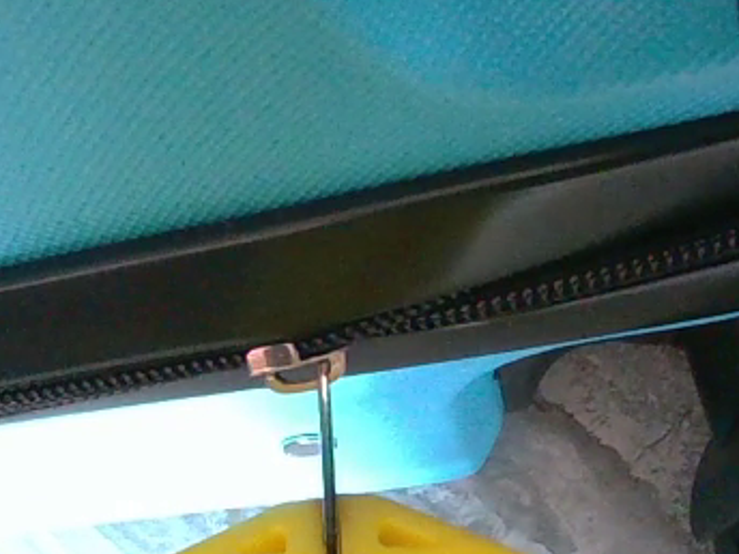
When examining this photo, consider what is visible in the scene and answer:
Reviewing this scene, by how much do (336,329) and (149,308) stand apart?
2.1cm

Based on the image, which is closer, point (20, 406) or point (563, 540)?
point (20, 406)

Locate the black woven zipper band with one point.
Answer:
(280, 280)

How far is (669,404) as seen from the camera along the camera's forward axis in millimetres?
190

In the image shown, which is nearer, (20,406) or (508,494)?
(20,406)

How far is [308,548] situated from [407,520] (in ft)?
0.036

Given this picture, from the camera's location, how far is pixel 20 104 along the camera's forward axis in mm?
73

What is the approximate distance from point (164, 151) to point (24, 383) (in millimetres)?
38

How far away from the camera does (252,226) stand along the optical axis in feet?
0.282

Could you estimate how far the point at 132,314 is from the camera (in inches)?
3.61

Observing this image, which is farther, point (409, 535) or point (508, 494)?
point (508, 494)

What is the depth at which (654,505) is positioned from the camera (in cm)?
18.1

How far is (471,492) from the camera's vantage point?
0.190 meters

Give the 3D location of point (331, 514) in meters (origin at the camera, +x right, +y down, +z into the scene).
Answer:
(-0.004, 0.024, 0.087)

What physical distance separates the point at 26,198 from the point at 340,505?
4.5 centimetres

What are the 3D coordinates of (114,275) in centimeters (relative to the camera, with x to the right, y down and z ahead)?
(-2.7, 0.0, 8.7)

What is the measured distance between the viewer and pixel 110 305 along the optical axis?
9.0 centimetres

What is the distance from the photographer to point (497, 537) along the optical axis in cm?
18.5
